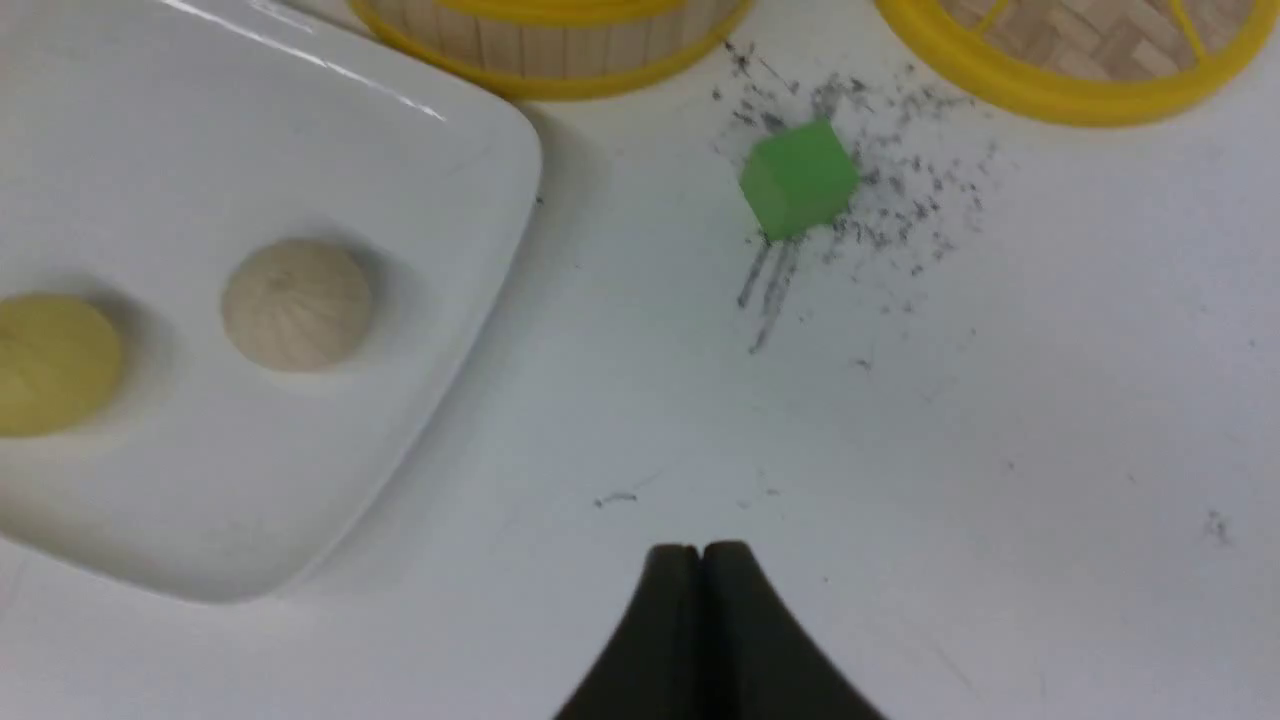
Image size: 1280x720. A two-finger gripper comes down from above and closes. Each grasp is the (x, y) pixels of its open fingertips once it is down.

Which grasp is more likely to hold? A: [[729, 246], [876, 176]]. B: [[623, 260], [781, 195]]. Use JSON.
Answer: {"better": "A", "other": "finger_hits_object"}

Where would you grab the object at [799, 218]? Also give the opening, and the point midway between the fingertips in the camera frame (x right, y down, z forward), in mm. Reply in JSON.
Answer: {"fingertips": [[721, 224], [863, 163]], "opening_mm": 72, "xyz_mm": [58, -80, 394]}

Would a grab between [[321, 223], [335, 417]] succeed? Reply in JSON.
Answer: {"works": true}

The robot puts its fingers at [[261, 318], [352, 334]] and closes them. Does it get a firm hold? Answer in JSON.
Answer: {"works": false, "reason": "too_narrow"}

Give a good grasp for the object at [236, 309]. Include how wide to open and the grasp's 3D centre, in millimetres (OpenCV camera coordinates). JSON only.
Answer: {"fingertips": [[218, 373], [391, 269]], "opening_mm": 74, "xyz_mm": [-136, -22, 351]}

